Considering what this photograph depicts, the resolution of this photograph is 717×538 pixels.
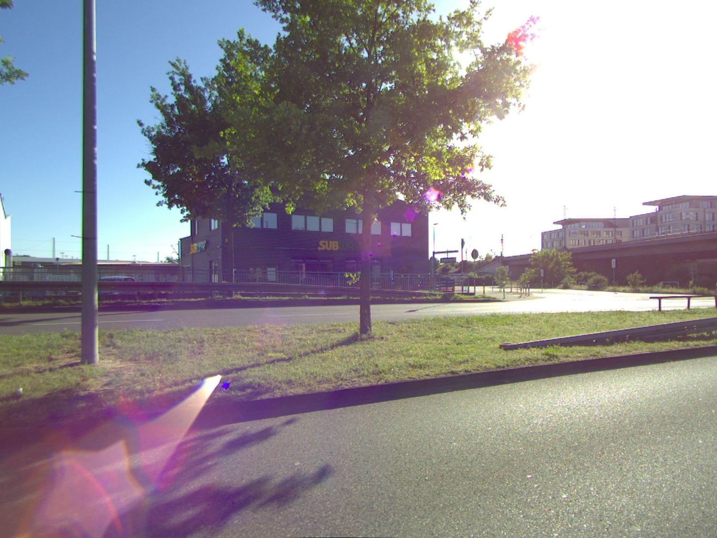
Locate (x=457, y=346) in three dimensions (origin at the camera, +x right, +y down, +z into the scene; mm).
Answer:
(1796, 1347, 8081)

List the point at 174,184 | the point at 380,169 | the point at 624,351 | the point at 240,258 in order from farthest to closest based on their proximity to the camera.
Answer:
the point at 240,258, the point at 174,184, the point at 380,169, the point at 624,351

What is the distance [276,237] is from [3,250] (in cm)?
1654

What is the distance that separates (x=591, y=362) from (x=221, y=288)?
52.7 feet

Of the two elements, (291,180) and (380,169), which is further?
(380,169)

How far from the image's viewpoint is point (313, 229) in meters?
31.6

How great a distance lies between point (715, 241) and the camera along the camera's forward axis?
56268 mm

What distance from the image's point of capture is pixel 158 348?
6.95 metres

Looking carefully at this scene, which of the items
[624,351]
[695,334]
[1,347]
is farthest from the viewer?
[695,334]

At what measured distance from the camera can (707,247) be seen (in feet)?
188

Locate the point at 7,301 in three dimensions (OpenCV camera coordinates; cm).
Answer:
(-855, 75, 1046)

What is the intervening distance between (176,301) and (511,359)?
12248mm

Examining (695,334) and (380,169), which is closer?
(380,169)

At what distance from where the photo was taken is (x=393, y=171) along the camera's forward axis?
9756mm

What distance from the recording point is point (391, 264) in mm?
41048

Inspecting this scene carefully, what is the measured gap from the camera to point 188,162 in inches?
637

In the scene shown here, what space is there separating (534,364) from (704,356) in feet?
14.1

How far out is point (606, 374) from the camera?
6688 mm

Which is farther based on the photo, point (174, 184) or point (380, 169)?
point (174, 184)

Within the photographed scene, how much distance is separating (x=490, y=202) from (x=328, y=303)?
30.9 ft

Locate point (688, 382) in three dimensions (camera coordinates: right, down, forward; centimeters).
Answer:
(467, 154, 639)

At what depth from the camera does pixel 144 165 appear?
16.5 m

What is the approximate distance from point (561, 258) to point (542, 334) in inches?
2786
